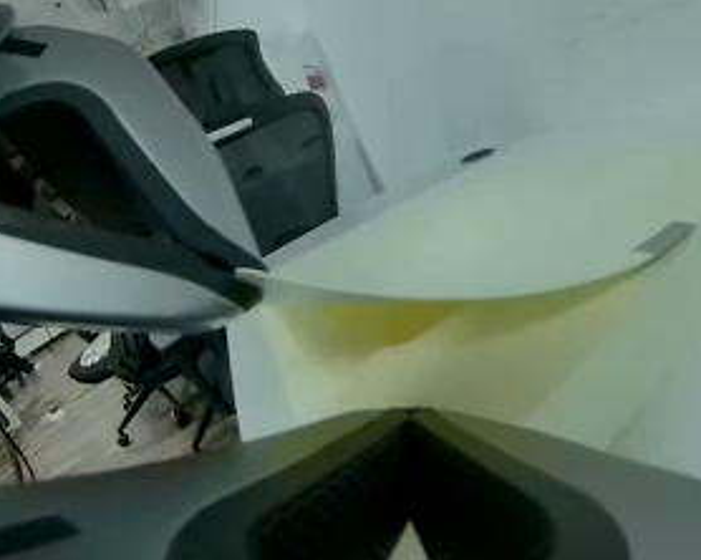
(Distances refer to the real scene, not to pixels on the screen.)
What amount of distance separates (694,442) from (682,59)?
489mm

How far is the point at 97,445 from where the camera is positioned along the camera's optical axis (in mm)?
2575

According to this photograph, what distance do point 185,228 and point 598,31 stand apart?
1.978ft

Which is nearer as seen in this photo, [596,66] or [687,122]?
[687,122]

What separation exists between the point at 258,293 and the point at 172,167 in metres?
0.04

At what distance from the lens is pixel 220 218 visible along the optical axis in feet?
0.32

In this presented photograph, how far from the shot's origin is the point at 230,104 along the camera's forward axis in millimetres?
679

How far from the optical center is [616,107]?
1.471 feet

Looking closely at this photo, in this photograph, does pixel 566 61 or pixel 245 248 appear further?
pixel 566 61

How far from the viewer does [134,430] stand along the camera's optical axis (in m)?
2.52

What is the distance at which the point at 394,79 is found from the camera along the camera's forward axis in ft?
3.19

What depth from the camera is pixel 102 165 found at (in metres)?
0.11

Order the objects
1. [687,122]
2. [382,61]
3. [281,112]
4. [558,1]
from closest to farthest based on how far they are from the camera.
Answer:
[687,122]
[558,1]
[281,112]
[382,61]

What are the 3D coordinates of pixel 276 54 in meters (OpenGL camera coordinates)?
(-0.339, 0.930, -1.438)

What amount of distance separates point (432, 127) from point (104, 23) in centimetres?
478.4

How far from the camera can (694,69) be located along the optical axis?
31.1 centimetres

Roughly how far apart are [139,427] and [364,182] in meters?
2.33

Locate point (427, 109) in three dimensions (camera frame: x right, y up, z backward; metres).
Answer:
(0.192, 0.443, -0.910)

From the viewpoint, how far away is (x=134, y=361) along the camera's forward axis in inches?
68.38

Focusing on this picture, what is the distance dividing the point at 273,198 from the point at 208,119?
0.22 m

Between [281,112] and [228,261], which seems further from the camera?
[281,112]

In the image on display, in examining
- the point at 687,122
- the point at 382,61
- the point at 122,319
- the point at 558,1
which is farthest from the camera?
the point at 382,61

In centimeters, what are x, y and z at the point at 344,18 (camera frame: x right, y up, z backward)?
(-4.4, 80.5, -102.7)
